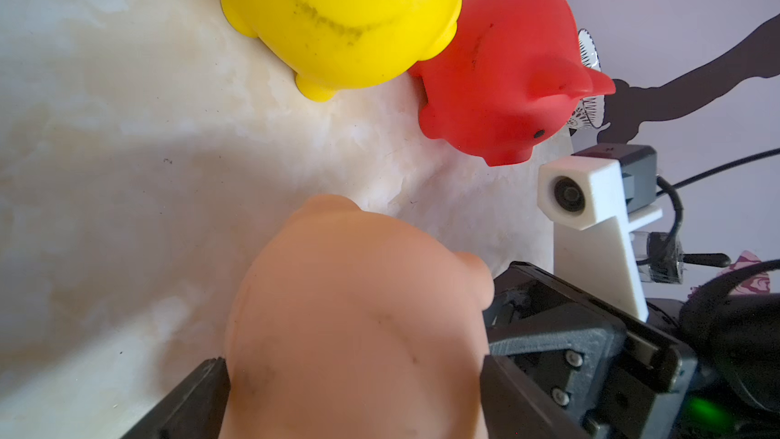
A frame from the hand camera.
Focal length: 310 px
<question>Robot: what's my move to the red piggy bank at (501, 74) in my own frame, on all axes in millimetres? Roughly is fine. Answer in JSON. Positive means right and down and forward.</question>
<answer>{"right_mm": 93, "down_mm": -70, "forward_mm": 139}</answer>
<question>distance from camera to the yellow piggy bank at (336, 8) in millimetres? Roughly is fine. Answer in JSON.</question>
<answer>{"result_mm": 115}</answer>
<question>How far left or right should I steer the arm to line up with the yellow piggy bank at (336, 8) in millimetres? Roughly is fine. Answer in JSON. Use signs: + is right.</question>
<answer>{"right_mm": -5}</answer>
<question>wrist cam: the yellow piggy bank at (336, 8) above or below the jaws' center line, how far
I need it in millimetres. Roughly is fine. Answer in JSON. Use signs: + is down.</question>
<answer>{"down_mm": -98}</answer>
